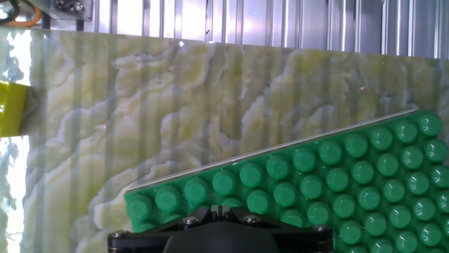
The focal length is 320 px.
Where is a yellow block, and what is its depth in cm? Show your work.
Position in the image: (12, 91)
Opposite edges: (14, 83), (14, 135)
Apparent size = 135 - 83 = 52 px
Actual size ≈ 6.3 cm
Depth = focal length · actual size / apparent size = 320 · 6.3 / 52 = 38.8 cm
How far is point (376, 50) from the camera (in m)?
0.438
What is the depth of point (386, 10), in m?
0.442
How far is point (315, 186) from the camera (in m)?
0.359
